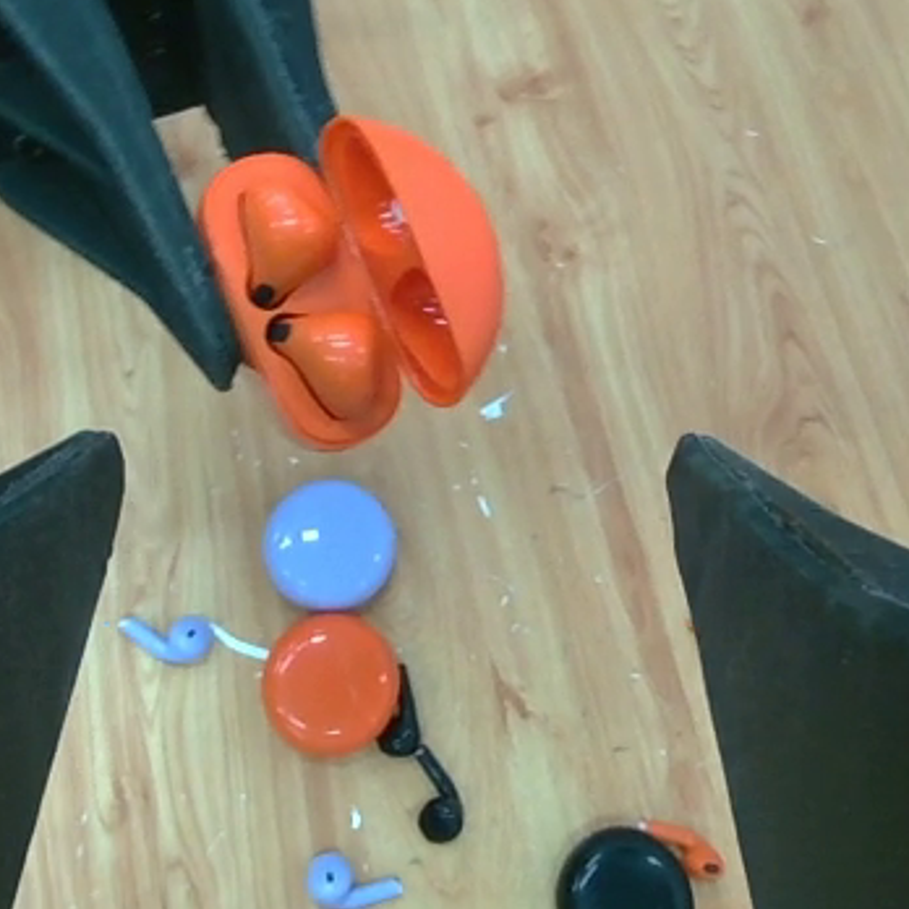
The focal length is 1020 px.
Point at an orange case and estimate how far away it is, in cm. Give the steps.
Location: (411, 275)
Edge pixels: (236, 326), (490, 222)
Apparent size = √((490 - 236)² + (326 - 222)²) = 274 px
Physical size ≈ 4.2 cm
Depth = focal length · physical size / apparent size = 1020 · 4.2 / 274 = 15.6 cm
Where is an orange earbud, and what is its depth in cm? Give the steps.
Location: (291, 228)
Edge pixels: (284, 186), (296, 287)
Apparent size = √((296 - 284)² + (287 - 186)²) = 102 px
Physical size ≈ 1.5 cm
Depth = focal length · physical size / apparent size = 1020 · 1.5 / 102 = 15.0 cm
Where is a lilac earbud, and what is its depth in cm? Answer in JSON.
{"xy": [330, 881], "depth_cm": 34.6}
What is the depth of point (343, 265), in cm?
15.8
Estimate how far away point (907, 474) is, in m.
0.46
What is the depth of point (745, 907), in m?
0.37
